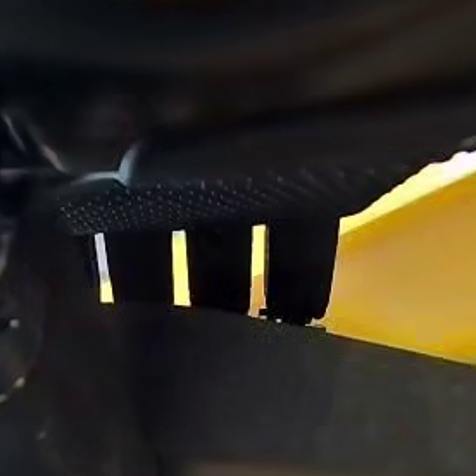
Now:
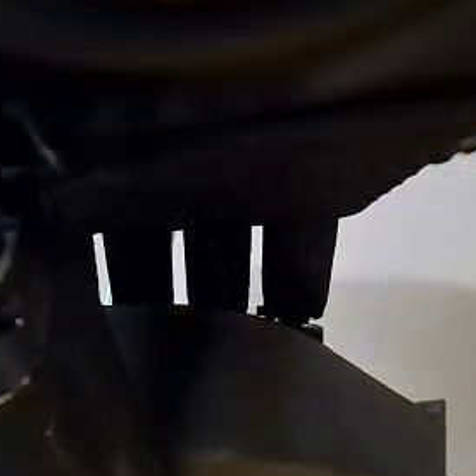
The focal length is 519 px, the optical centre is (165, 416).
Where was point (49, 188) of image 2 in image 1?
on the gripper
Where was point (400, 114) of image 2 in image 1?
on the gripper
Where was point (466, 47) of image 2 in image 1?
on the gripper
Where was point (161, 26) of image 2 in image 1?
on the gripper
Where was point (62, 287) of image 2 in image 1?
on the gripper
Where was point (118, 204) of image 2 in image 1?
on the gripper
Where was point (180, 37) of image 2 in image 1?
on the gripper
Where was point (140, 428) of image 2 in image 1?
on the gripper
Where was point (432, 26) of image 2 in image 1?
on the gripper
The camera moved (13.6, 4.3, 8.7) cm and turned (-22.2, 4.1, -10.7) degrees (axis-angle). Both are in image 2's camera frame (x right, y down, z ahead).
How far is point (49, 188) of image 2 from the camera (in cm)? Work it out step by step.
In image 1: it moves with the camera, so can't triangulate
Depth ≈ 6.0 cm
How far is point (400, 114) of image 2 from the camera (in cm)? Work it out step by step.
In image 1: it moves with the camera, so can't triangulate
Depth ≈ 5.1 cm
